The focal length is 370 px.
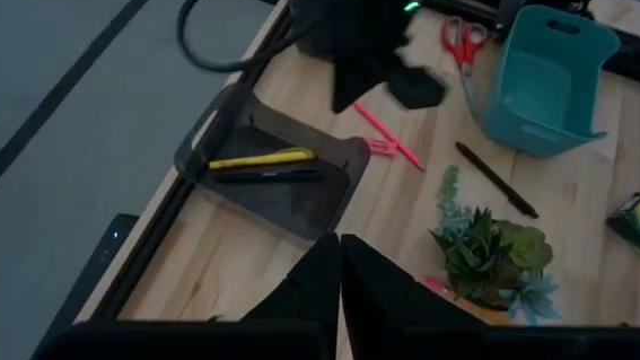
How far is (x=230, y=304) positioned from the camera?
419 mm

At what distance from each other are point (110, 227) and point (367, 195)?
613mm

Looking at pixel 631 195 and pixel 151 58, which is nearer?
pixel 631 195

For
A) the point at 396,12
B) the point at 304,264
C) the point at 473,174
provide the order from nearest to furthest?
the point at 304,264, the point at 396,12, the point at 473,174

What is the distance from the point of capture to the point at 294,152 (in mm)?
484

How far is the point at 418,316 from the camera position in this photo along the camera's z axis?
60mm

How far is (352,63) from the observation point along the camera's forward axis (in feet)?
1.156

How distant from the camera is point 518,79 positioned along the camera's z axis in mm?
583

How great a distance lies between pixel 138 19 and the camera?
163.8 cm

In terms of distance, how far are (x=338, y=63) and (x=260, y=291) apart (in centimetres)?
27.0

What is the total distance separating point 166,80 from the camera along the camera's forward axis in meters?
1.516

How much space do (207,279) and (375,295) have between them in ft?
1.302

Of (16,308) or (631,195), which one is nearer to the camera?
(631,195)

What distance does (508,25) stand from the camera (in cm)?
59.2

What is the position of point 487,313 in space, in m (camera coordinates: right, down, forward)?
(0.194, 0.155, 0.423)

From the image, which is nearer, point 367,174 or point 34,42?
point 367,174

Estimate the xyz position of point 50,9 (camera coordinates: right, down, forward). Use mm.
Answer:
(-1218, -768, 1624)

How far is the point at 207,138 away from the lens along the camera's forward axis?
449 mm

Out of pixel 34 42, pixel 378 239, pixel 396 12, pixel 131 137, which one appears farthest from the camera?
pixel 34 42

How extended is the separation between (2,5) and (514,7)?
81.47 inches

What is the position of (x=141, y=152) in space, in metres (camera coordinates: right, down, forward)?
(-0.681, -0.102, 1.375)

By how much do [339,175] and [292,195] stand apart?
6.8 cm

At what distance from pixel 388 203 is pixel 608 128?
37.3 centimetres
